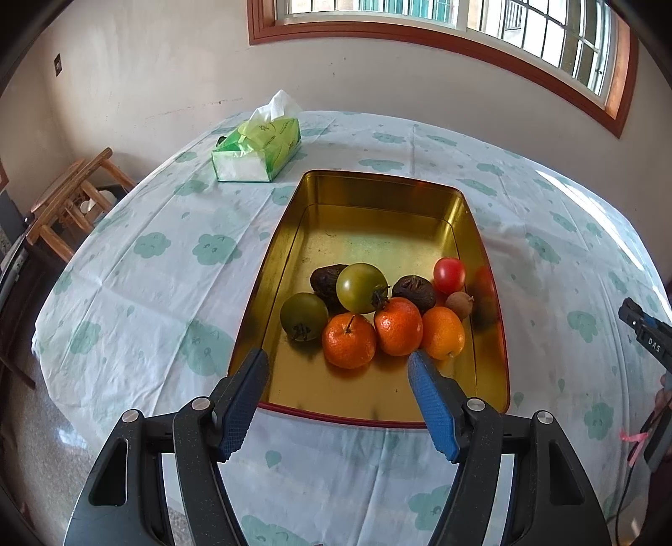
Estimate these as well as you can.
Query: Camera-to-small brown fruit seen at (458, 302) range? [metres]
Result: 0.199 metres.
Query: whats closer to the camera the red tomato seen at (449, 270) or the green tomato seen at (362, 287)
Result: That's the green tomato.
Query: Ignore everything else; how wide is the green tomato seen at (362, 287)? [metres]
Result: Probably around 0.035 metres.
